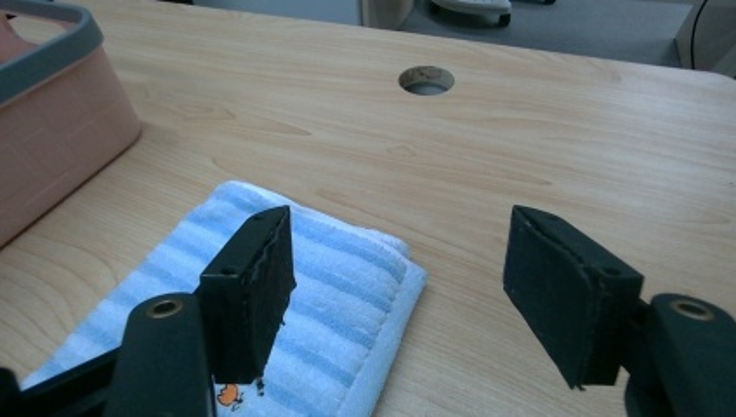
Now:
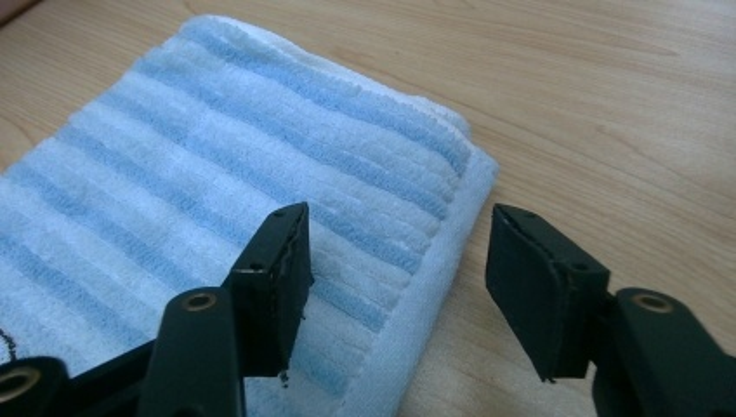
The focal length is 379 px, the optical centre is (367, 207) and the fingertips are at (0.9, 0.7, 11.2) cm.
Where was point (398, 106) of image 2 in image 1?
[359, 239]
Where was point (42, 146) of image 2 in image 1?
[131, 277]
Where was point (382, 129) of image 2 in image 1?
[349, 254]
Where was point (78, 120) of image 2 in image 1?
[153, 257]
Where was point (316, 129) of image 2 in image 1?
[308, 255]
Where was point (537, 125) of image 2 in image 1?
[456, 240]
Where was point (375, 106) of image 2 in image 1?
[345, 240]
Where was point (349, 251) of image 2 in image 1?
[331, 335]
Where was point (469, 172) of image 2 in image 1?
[406, 280]
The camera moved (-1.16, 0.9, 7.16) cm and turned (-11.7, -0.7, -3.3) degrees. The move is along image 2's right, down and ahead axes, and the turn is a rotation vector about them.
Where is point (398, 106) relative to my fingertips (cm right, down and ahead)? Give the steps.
Match in image 1: (359, 239)
Lens distortion: small
Without the rotation = (359, 239) rotated by (11.7, 0.7, 3.3) degrees = (364, 161)
Disparity in y = 161 - 106 = 55 px
Pixels from centre = 161 - 207 = -46 px
Depth = (focal length × move down - pixels from centre × move ahead) / disparity = (379 × 0.9 - (-46) × 7.16) / 55 = (341.1 - (-329.36)) / 55 = 670.46 / 55 = 12.2 cm
Right of the camera = (x - centre x) × depth / focal length = (398 - 367) × 12.2 / 379 = 1.0 cm
Down from the camera = (y - centre y) × depth / focal length = (106 - 207) × 12.2 / 379 = -3.3 cm
From the fingertips = (right, down, depth) - fingertips = (1.0, -3.3, 12.2) - (0.9, 0.7, 11.2) = (0.1, -4.0, 1.0) cm
Is that point where the fingertips would close? no
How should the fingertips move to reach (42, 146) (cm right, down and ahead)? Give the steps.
Match in image 1: (131, 277)
Lens distortion: small
Without the rotation = (131, 277) rotated by (11.7, 0.7, 3.3) degrees = (139, 185)
Disparity in x = 139 - 42 = 97 px
Pixels from centre = 139 - 367 = -228 px
Depth = (focal length × move right - pixels from centre × move ahead) / disparity = (379 × (-1.16) - (-228) × 7.16) / 97 = (-439.64 - (-1632.48)) / 97 = 1192.84 / 97 = 12.3 cm
Right of the camera ≈ -10.7 cm
Down from the camera ≈ -2.0 cm
From the fingertips = (right, down, depth) - fingertips = (-10.7, -2.0, 12.3) - (0.9, 0.7, 11.2) = (-11.6, -2.7, 1.1) cm
Is that point where the fingertips would close? no
